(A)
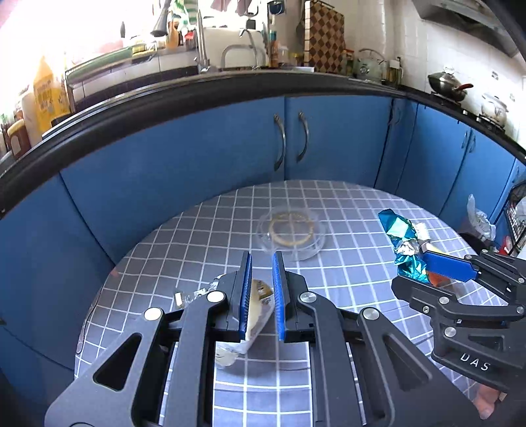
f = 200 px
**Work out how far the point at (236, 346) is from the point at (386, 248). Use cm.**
21.6

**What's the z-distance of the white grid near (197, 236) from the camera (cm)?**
25.9

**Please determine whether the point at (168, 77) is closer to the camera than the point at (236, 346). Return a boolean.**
False

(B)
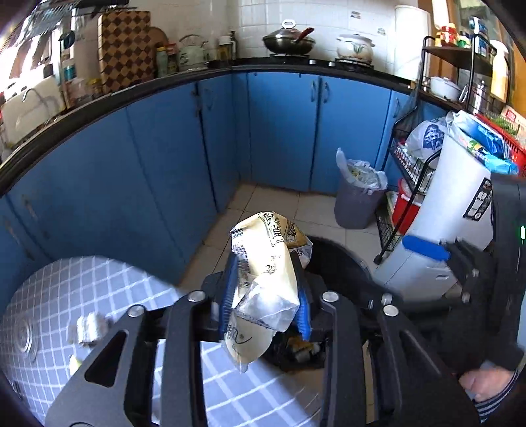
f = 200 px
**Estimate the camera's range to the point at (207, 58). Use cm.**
99.6

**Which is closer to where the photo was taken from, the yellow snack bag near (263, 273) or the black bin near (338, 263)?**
yellow snack bag

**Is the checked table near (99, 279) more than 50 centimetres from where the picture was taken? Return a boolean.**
False

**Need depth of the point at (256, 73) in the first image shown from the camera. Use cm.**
29.5

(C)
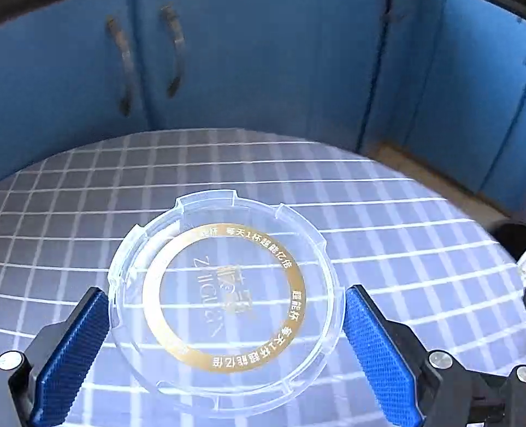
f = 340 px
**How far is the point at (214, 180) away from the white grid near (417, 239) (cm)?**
16.5

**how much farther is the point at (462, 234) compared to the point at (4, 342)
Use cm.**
9.1

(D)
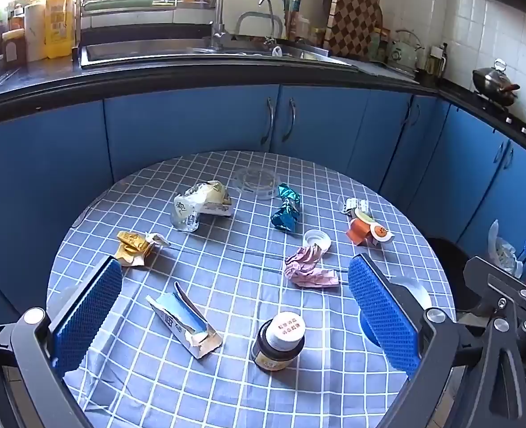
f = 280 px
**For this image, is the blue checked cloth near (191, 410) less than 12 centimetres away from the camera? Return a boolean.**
False

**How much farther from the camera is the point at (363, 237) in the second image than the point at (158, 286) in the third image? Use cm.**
91.5

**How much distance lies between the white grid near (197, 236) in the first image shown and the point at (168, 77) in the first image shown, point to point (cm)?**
66.7

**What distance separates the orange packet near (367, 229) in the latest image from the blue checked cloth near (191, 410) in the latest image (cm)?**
32.6

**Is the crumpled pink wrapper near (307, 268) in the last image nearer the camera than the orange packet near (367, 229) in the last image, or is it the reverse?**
crumpled pink wrapper

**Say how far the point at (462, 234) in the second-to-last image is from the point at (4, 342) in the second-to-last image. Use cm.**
34.0

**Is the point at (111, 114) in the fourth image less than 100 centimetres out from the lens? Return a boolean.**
True

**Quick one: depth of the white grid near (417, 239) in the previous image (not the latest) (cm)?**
23.7

